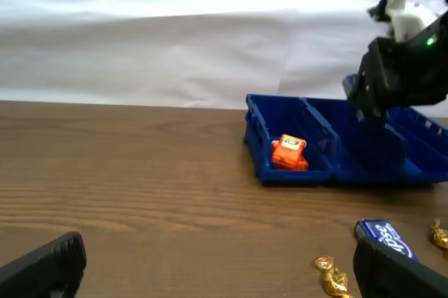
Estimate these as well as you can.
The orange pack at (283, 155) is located 32 centimeters from the end effector's fingertips.
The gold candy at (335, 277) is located 23 centimeters from the end effector's fingertips.
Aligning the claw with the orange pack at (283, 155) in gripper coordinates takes 8 centimeters right and 11 centimeters down.
